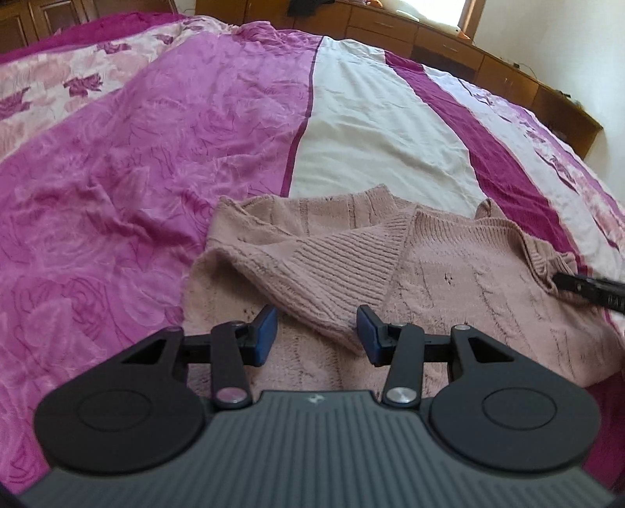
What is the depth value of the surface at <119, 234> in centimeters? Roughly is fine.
~20 cm
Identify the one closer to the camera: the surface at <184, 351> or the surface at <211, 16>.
the surface at <184, 351>
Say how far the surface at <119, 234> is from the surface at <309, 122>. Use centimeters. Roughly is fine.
~27 cm
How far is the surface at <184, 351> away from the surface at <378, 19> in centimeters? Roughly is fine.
~238 cm
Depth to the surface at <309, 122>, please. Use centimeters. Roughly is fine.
~37 cm
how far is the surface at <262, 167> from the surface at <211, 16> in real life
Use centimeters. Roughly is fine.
~223 cm
